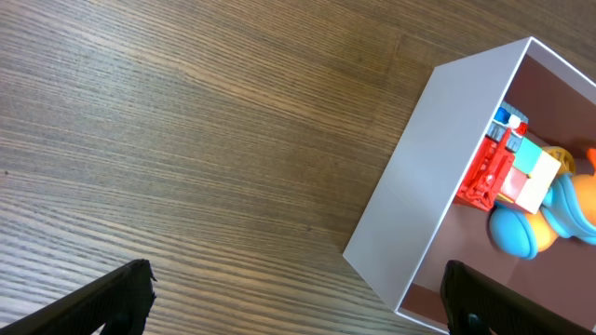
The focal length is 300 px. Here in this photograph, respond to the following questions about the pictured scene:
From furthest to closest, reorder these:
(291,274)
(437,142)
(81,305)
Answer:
(291,274)
(437,142)
(81,305)

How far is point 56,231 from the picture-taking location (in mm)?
222

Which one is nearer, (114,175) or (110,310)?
(110,310)

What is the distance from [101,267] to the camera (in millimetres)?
232

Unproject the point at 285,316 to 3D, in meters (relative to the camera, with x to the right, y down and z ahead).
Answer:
(-0.012, 0.132, 0.269)

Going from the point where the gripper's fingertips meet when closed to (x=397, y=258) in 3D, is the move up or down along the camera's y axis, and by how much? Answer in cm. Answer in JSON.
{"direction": "down", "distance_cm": 2.6}

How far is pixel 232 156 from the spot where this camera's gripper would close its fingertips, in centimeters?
16.3

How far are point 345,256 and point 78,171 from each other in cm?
22.2

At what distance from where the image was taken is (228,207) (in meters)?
0.247

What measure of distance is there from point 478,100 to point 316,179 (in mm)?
132

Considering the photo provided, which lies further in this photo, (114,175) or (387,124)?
(387,124)

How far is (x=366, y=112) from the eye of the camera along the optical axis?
0.262m

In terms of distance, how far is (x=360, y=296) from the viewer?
282 millimetres

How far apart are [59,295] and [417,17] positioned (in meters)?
0.368

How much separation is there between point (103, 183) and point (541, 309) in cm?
25.6

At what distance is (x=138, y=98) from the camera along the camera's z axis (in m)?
0.224

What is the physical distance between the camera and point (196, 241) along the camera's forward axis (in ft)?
0.802

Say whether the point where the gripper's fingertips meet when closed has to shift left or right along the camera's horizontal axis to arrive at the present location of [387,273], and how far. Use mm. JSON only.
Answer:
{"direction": "right", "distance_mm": 61}

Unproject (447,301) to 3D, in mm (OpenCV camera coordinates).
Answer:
(46, 41, 92)

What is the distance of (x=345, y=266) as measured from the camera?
0.901ft

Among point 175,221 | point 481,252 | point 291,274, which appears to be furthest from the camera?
point 481,252

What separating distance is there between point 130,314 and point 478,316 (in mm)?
94

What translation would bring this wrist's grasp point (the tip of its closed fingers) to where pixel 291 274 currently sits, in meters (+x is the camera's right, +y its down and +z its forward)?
(-0.006, 0.059, 0.169)

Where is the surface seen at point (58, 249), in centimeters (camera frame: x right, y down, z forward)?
(-18.0, 6.1, 22.4)

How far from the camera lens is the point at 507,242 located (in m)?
0.277

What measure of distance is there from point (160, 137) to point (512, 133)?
0.255 m
